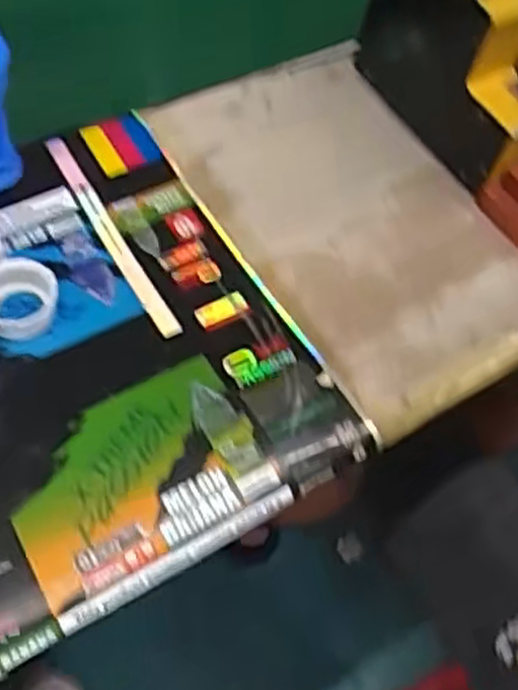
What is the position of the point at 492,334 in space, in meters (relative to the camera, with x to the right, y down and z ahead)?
(0.170, -0.009, 0.582)

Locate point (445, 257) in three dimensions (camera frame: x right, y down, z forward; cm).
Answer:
(14.3, -6.8, 60.4)

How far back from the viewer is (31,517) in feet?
1.51

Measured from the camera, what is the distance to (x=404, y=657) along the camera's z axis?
3.713ft

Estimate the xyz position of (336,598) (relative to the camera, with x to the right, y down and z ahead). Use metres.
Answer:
(0.110, 0.364, 1.182)

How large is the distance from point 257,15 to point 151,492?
1.10 meters

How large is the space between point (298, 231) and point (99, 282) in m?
0.15

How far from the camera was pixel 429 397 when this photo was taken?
1.777ft

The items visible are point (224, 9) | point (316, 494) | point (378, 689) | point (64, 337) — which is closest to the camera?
point (64, 337)

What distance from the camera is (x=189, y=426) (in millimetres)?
501

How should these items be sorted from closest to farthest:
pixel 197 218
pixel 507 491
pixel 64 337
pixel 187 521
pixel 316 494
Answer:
pixel 187 521
pixel 64 337
pixel 197 218
pixel 507 491
pixel 316 494

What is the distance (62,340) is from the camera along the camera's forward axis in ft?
1.77

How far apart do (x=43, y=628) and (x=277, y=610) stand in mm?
793

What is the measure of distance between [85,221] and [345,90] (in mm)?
262

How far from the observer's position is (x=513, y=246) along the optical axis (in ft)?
2.02

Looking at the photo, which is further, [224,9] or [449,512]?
[224,9]

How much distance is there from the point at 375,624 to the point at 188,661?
271mm

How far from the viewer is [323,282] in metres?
0.56

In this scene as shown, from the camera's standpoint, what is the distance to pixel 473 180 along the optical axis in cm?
62.8

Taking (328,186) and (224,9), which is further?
(224,9)

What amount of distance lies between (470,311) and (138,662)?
0.80 meters

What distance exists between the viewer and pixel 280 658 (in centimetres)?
115.5

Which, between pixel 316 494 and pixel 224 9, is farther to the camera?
pixel 224 9
